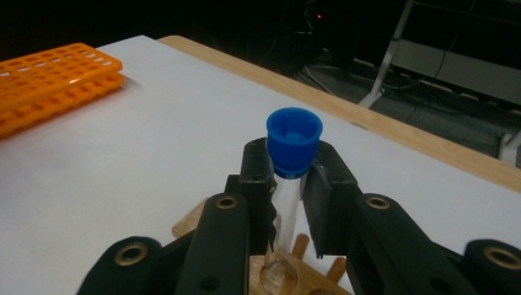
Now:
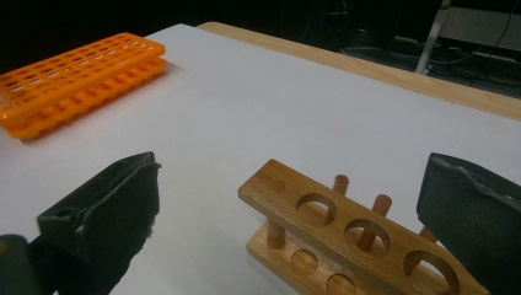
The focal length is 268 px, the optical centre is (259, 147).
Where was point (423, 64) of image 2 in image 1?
[377, 88]
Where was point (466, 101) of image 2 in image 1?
[397, 136]
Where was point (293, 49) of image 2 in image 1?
[252, 73]
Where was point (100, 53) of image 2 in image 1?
[50, 63]
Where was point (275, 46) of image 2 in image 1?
[236, 67]
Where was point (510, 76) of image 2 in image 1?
[447, 105]
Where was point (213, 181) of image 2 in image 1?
[159, 206]
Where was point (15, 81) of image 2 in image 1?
out of view
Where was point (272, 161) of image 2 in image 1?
[208, 200]
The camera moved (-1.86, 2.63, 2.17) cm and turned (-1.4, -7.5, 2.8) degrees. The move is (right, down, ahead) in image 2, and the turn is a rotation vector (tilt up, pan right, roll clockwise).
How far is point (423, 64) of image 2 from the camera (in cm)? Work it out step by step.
Match in image 1: (377, 88)
Lens distortion: small
Corrected for the turn = (377, 88) rotated by (1.4, 7.5, -2.8) degrees = (419, 70)
Disparity in y = 70 − 64 = 6 px, too small to triangulate
Estimated depth ≈ 152.7 cm
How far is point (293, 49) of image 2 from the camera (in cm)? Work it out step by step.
Match in image 1: (252, 73)
Lens distortion: small
Corrected for the turn = (252, 73) rotated by (1.4, 7.5, -2.8) degrees = (283, 65)
Disparity in y = 65 − 49 = 16 px
Pixels from centre = 65 − 147 = -82 px
Depth = (focal length × move down − pixels from centre × move ahead) / disparity = (268 × 2.63 − (-82) × 2.17) / 16 = (704.84 − (-177.94)) / 16 = 882.78 / 16 = 55.2 cm
